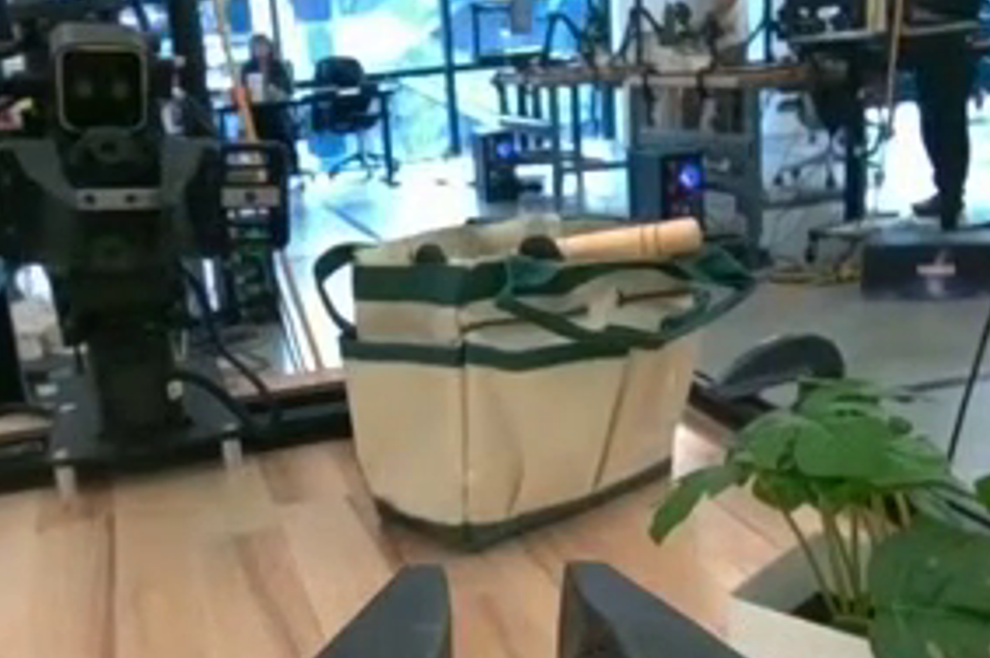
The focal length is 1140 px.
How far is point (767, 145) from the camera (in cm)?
520.5
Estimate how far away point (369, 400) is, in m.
0.60
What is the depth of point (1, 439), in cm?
78.1
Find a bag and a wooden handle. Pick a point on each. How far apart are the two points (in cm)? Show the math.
Bag: at (519, 358), depth ≈ 54.1 cm
Wooden handle: at (659, 239), depth ≈ 58.4 cm
Gap across the image ≈ 9.9 cm
Depth gap = 58.4 - 54.1 = 4.3 cm
Straight-line distance = sqrt(gap across the image^2 + depth gap^2) = sqrt(9.9^2 + 4.3^2) = 10.8 cm
